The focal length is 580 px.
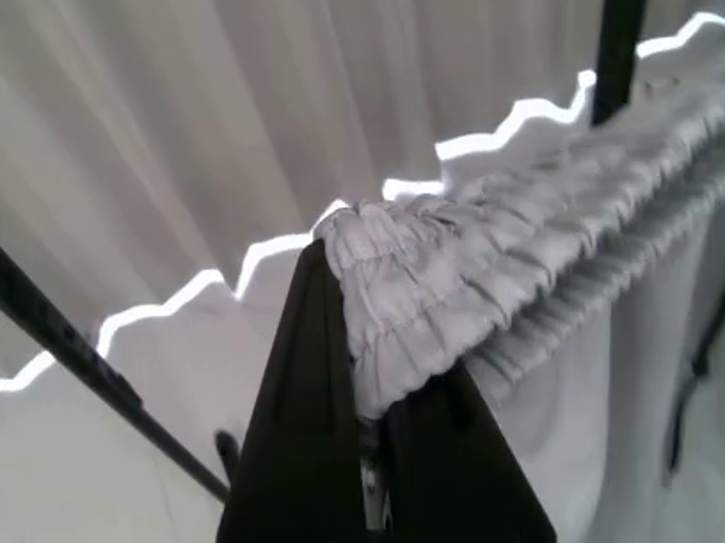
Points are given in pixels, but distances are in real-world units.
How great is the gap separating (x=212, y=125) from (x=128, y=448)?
73.2 cm

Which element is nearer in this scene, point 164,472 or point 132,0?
point 132,0

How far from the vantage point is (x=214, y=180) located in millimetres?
1301

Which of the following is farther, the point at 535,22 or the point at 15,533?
the point at 535,22

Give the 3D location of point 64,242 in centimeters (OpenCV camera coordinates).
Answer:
(-66.1, -6.5, 121.7)

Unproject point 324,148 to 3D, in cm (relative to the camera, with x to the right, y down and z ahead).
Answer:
(-9.1, -29.9, 138.7)

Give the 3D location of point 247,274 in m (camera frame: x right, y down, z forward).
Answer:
(-0.294, 0.007, 1.467)

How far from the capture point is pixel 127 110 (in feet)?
3.580

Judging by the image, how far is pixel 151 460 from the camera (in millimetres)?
1184

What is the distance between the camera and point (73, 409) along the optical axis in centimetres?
130.4

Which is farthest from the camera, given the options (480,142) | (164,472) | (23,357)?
(480,142)

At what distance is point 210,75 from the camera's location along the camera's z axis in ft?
3.733

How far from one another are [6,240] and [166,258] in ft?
1.165

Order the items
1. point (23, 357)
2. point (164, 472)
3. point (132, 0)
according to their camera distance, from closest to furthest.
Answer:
point (132, 0)
point (164, 472)
point (23, 357)

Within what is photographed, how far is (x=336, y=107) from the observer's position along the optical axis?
4.288ft

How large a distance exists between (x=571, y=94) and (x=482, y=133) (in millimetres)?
272

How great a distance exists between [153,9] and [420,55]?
0.599m

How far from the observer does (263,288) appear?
56.58 inches

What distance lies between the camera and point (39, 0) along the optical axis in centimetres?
91.2

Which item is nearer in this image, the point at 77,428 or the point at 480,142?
the point at 77,428

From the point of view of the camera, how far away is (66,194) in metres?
1.145

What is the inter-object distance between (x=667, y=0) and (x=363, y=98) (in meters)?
0.915

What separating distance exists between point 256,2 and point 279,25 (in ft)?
0.223
